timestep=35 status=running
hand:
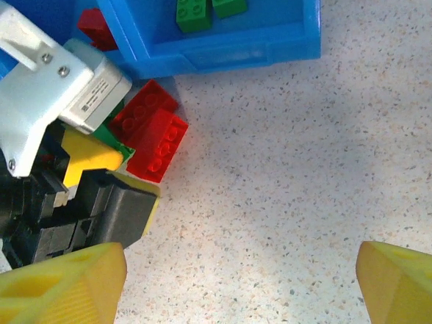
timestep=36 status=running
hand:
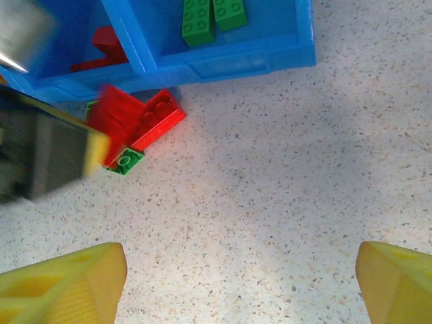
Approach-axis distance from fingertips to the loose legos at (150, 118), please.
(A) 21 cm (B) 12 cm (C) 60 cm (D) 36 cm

(A) 21 cm

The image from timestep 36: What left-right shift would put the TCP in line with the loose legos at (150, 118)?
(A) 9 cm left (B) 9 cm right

(A) 9 cm left

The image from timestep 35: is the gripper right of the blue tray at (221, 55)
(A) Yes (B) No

(A) Yes

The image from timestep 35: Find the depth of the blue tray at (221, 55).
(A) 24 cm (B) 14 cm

(A) 24 cm

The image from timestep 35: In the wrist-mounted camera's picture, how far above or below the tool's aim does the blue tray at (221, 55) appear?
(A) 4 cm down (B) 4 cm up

(B) 4 cm up

